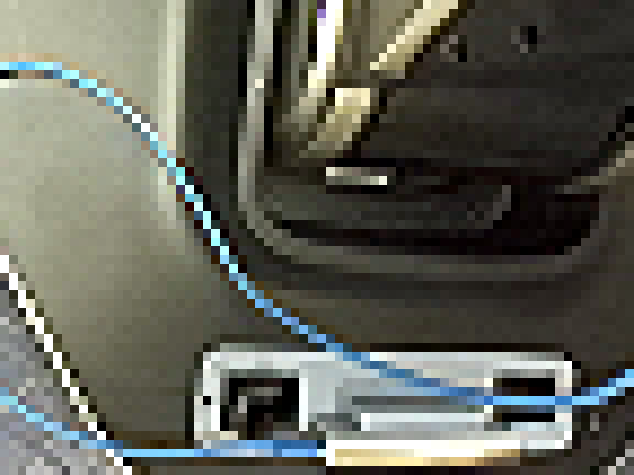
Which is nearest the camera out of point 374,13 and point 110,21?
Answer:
point 374,13
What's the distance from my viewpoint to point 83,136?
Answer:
37.4 centimeters
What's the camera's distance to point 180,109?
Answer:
39.1 centimeters
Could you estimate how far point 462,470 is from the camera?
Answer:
44.6 centimeters
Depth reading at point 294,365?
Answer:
41.5 centimeters
